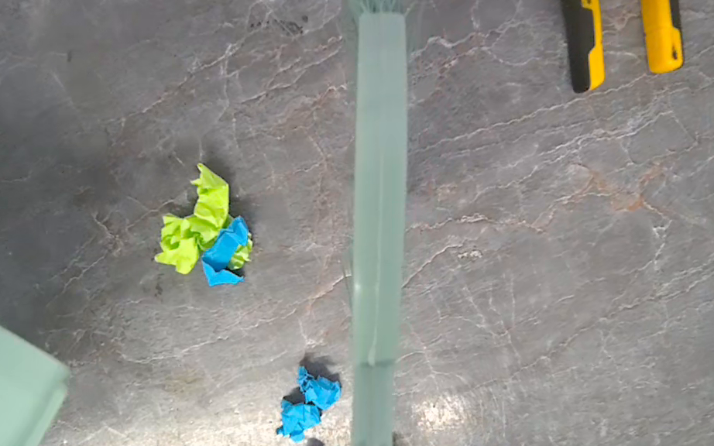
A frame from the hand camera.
The camera sees pixel (477, 193) at a depth of 274 mm.
The 3D distance between pixel (152, 169) and pixel (477, 193) comes to 168 mm.
The vector from pixel (145, 60) to pixel (581, 431) has a length of 298 mm.
